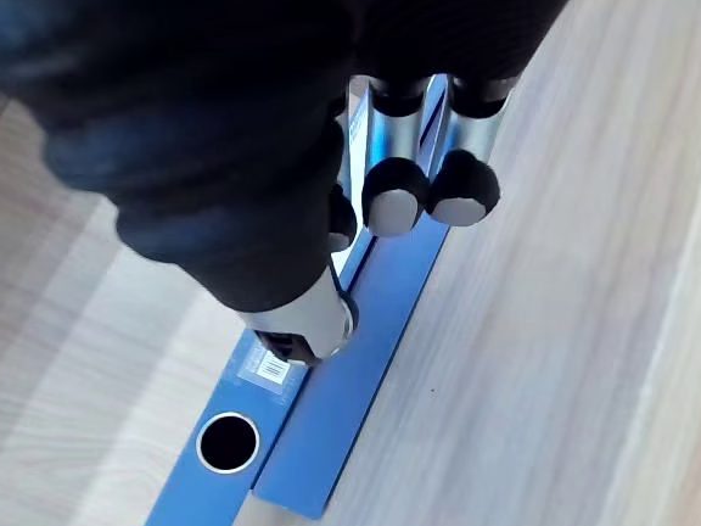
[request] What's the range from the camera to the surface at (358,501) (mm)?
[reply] 192
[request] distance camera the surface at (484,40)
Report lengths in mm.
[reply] 82
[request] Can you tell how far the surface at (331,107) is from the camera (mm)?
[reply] 74
